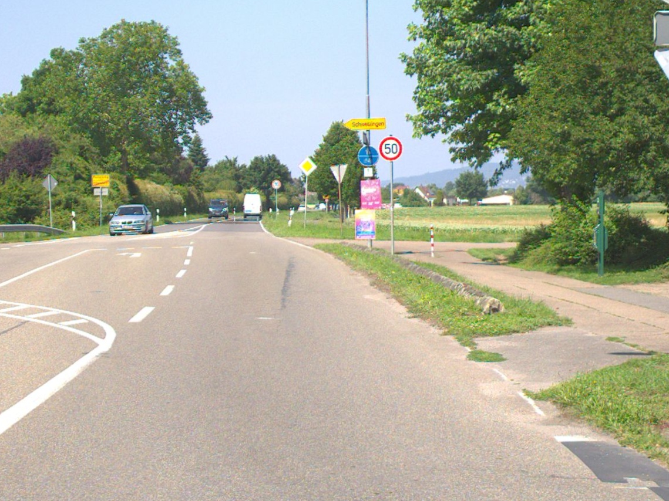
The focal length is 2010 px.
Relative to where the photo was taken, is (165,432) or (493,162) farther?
(493,162)

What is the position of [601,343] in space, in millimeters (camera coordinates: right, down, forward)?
(2742, 954, 20732)

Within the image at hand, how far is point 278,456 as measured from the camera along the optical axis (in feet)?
39.9

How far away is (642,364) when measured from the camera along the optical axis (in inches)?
707

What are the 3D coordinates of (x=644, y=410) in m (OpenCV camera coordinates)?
(2.14, 1.10, 13.92)

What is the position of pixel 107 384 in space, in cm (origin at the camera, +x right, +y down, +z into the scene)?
(-184, 108, 1632)

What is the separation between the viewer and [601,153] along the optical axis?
1630 inches

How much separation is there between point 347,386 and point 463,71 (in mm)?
36085

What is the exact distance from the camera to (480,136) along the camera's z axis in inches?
2096

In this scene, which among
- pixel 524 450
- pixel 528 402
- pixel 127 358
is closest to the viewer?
pixel 524 450

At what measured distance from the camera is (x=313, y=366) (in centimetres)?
1825

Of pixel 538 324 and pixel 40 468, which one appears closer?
pixel 40 468

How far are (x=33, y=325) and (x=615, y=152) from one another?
20.6 metres

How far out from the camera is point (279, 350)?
19897 millimetres

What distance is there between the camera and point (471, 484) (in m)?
11.1

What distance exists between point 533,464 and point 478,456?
0.42 metres

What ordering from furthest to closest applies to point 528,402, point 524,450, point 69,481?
1. point 528,402
2. point 524,450
3. point 69,481

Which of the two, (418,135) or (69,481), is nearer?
(69,481)

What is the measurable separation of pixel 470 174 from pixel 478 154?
7026 mm

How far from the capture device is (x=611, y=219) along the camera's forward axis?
48.8 m

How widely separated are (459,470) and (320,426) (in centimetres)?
240

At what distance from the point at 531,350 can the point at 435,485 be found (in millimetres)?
9020

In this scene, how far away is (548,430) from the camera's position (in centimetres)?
1388
